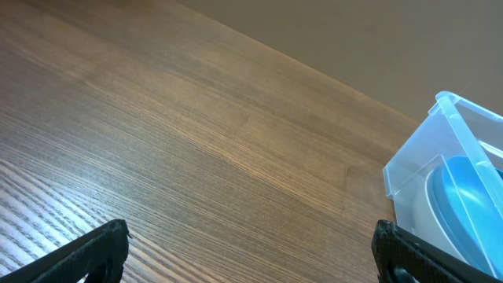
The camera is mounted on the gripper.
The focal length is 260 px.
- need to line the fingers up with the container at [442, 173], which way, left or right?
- From what I can see, right.
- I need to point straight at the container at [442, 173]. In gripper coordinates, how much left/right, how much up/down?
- Move 20.6 centimeters to the right and 7.8 centimeters down.
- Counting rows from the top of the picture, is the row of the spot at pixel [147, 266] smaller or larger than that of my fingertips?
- The row number is larger for the spot at pixel [147, 266].
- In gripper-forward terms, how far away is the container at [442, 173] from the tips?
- 16.0 centimeters along the approach axis.
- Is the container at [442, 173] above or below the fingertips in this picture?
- The container at [442, 173] appears above the fingertips in the picture.
